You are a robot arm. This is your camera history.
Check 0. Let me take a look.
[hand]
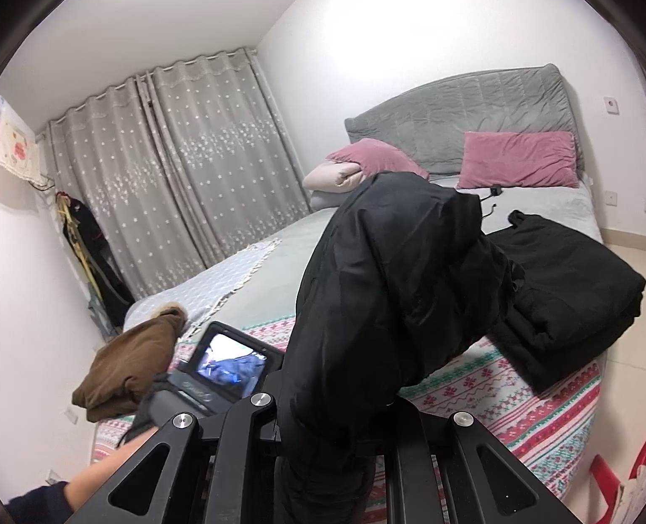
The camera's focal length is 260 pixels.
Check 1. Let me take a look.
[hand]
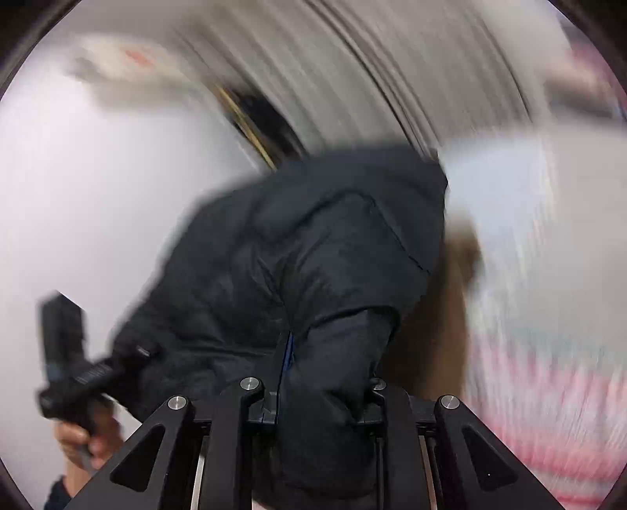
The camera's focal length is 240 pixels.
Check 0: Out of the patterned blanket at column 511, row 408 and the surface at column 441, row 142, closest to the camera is the patterned blanket at column 511, row 408.
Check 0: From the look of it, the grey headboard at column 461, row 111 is 1.14 metres from the camera.
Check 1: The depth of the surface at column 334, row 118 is 1.53 metres.
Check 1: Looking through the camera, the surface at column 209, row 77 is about 1.62 metres away.
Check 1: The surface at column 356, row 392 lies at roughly 0.07 metres from the camera.
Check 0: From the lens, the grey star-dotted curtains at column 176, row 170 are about 2.05 metres away.
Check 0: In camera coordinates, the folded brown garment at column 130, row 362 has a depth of 0.41 metres.
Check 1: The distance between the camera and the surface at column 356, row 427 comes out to 0.06 metres.
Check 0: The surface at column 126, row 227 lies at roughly 1.85 metres from the camera.
